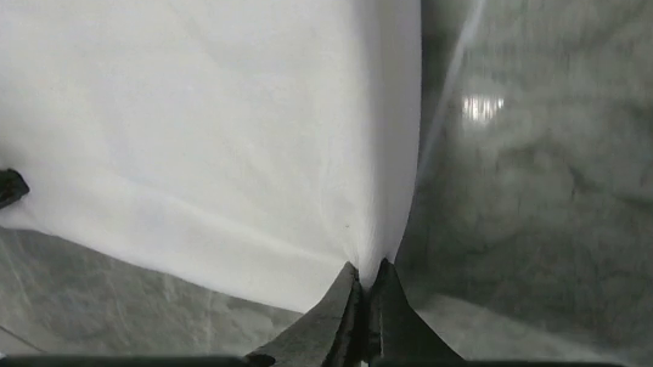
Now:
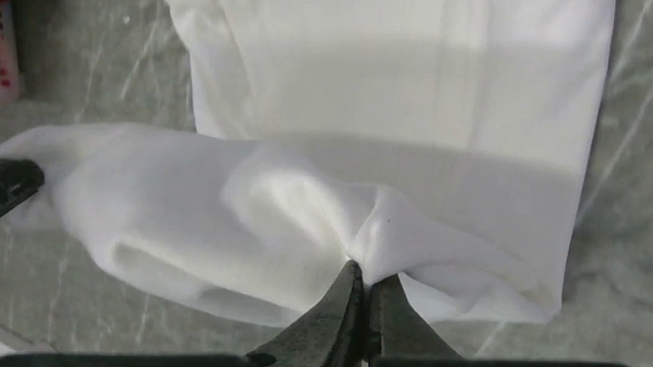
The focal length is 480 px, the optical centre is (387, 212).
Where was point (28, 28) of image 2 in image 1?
out of view
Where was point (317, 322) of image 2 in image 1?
on the gripper
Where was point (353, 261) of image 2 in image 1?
moved
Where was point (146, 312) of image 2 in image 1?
[14, 270]
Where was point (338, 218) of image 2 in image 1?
moved
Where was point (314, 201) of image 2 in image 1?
moved
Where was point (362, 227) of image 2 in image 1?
moved
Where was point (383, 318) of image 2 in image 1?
on the gripper
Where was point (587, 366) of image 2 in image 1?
on the gripper
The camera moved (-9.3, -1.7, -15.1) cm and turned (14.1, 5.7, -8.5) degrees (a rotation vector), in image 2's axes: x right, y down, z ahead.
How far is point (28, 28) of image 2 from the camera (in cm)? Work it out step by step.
Match in image 1: out of view, so can't triangulate
Depth by eye ≈ 45.9 cm
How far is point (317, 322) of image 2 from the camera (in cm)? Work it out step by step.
Match in image 1: it moves with the camera, so can't triangulate
Depth by eye ≈ 9.3 cm
